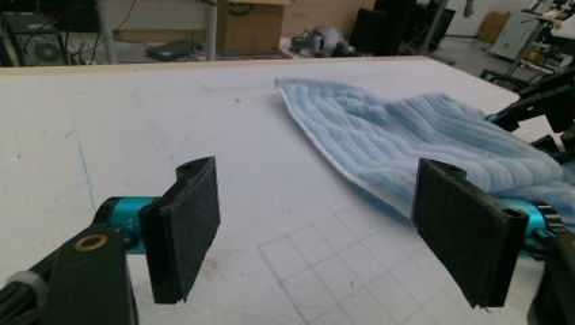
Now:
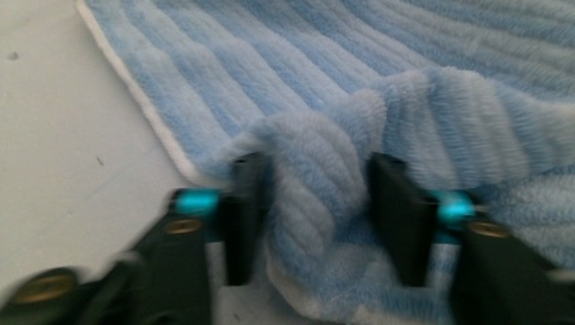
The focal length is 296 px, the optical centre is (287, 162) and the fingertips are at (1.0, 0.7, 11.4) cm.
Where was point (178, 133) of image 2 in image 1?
[334, 156]
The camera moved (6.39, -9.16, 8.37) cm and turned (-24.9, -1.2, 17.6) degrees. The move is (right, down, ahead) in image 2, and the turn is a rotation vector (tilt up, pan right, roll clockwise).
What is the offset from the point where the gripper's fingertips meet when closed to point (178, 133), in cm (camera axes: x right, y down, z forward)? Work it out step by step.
Match in image 1: (334, 156)
Lens distortion: small
With the camera's turn undone = (334, 156) rotated by (24.9, 1.2, -17.6) degrees = (320, 1)
Shift in x = 320 - 178 = 142 px
Pixels from centre = 320 - 287 = 33 px
Depth = (focal length · move right - pixels from centre · move ahead) / shift = (296 · 6.39 - 33 · 8.37) / 142 = (1891.44 - 276.21) / 142 = 1615.23 / 142 = 11.4 cm
Right of the camera = (x - centre x) · depth / focal length = (178 - 287) · 11.4 / 296 = -4.2 cm
Down from the camera = (y - centre y) · depth / focal length = (133 - 162) · 11.4 / 296 = -1.1 cm
Offset = (right, down, depth) - fingertips = (-4.2, -1.1, 11.4) - (1.0, 0.7, 11.4) = (-5.2, -1.8, 0.0) cm
Between the fingers? no
